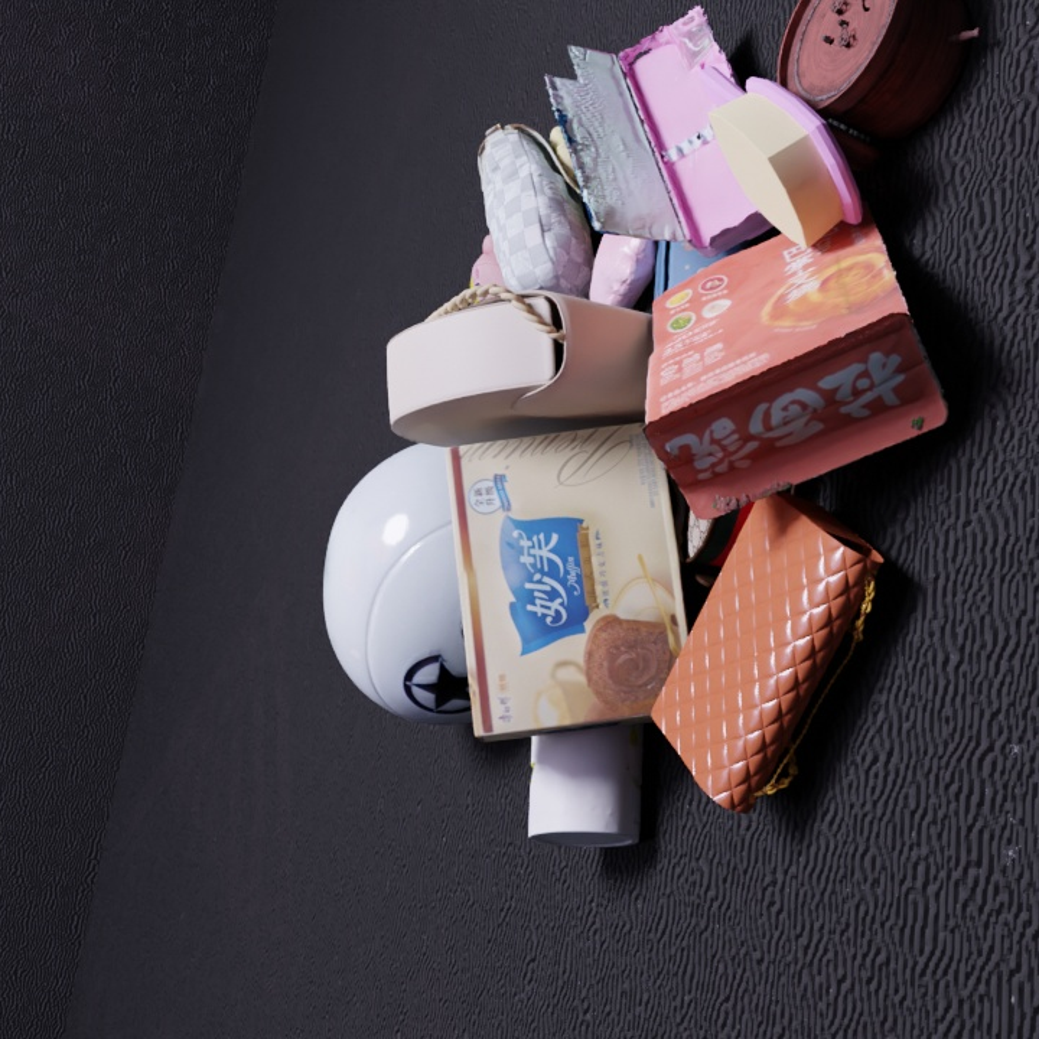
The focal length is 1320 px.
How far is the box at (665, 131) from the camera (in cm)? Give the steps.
Opposite edges: (649, 34), (716, 252)
Physical size ~ 17.7 cm
Apparent size = sqrt((716 - 649)**2 + (252 - 34)**2) = 228 px
Depth = focal length * physical size / apparent size = 1320 * 17.7 / 228 = 102.5 cm
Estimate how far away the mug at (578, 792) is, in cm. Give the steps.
Opposite edges: (588, 728), (588, 847)
Physical size ~ 8.7 cm
Apparent size = 847 - 728 = 119 px
Depth = focal length * physical size / apparent size = 1320 * 8.7 / 119 = 96.5 cm
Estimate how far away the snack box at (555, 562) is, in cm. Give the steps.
Opposite edges: (551, 434), (587, 727)
Physical size ~ 20.6 cm
Apparent size = sqrt((587 - 551)**2 + (727 - 434)**2) = 295 px
Depth = focal length * physical size / apparent size = 1320 * 20.6 / 295 = 92.2 cm
